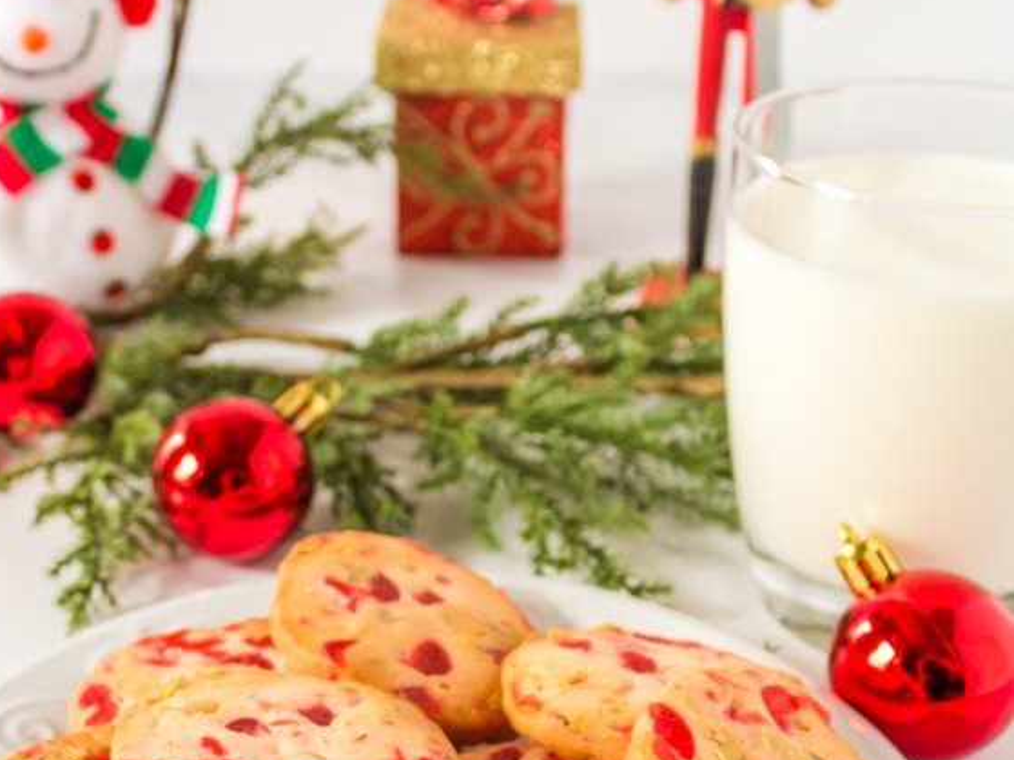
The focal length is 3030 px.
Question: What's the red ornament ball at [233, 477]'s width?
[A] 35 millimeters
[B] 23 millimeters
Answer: A

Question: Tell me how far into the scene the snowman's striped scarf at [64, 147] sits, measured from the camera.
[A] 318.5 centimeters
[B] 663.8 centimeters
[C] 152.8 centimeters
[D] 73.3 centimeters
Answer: D

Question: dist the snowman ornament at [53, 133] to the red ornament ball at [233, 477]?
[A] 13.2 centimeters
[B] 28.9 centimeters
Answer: A

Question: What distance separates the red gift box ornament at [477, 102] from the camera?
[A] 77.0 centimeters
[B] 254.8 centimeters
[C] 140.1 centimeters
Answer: A

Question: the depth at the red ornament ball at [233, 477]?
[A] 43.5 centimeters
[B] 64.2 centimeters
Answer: B

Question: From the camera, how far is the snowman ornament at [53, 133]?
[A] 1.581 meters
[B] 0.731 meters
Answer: B

